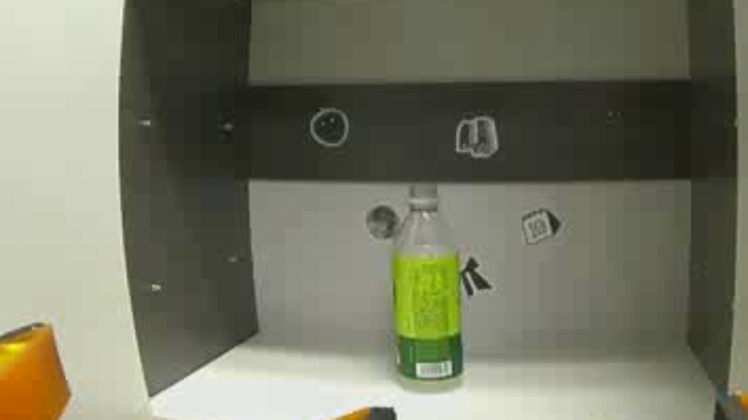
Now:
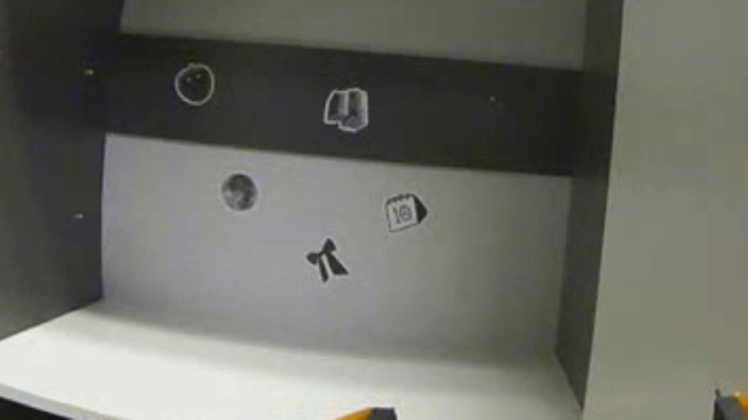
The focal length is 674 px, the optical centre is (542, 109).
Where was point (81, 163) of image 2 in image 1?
[228, 211]
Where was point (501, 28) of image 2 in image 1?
[612, 48]
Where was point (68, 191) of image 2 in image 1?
[220, 237]
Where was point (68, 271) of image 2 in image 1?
[228, 310]
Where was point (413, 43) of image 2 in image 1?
[532, 69]
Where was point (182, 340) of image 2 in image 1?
[345, 363]
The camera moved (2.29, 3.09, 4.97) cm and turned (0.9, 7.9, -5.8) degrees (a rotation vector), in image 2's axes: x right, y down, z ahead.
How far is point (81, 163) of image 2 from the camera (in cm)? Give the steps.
Same point in image 1: (228, 211)
Lens distortion: too large to triangulate
Estimated depth ≈ 55.5 cm
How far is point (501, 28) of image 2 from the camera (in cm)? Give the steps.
Same point in image 1: (612, 48)
Lens distortion: too large to triangulate
Estimated depth ≈ 66.0 cm
